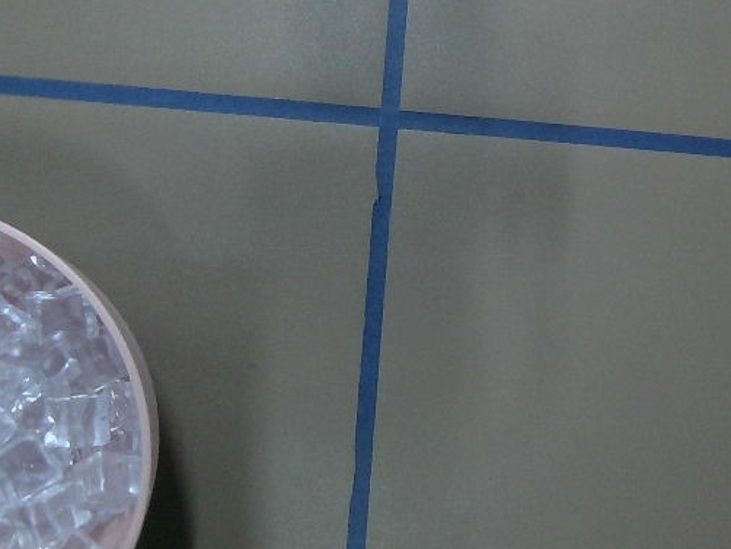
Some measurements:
Tell me how far into the scene the spot at <232, 265> sits, measured from the camera. In centimetres, please.
36.3

From the camera, how far is the spot at <724, 197>? In centimetres, please.
36.7

Between the spot at <434, 447> and the spot at <2, 379>, which is further from where the shot was taken?
spot at <434, 447>

From where this photo was taken, how far away is the spot at <224, 488>? In centimetres, please.
35.9

how about the spot at <673, 296>, is it farther than 20 centimeters from the camera
Yes or no?
yes

Tell me the distance from the camera to the spot at <284, 423>. In centimetres, please.
36.0

